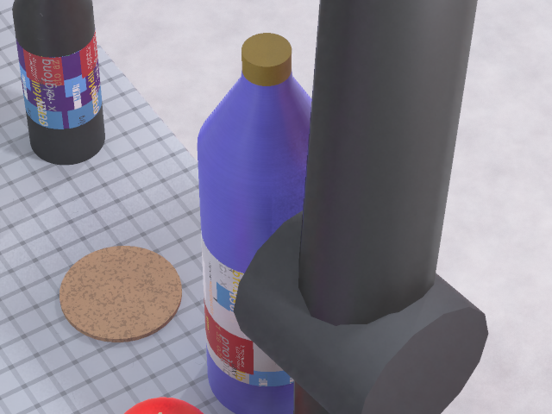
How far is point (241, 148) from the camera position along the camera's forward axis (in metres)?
1.167

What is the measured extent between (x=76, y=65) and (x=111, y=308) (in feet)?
0.608

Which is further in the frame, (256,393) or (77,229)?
(77,229)

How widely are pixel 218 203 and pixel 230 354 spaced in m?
0.145

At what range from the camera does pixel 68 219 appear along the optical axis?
1.473 meters

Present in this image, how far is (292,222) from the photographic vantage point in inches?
44.62

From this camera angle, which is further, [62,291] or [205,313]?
[62,291]

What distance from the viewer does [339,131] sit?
3.275 ft

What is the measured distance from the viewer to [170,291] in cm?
141.8

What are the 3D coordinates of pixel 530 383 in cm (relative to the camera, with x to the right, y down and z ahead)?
(29.8, 20.6, 225.0)

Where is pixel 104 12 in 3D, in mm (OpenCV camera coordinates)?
(-240, -273, 2695)

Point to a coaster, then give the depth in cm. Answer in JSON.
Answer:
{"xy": [121, 293], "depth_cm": 141.7}

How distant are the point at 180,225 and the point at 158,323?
10.0 cm

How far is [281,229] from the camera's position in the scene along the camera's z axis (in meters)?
1.132

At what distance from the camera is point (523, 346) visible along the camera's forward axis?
7.505 ft

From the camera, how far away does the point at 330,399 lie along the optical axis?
3.632 ft

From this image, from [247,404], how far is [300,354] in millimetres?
227

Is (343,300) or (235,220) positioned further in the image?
(235,220)
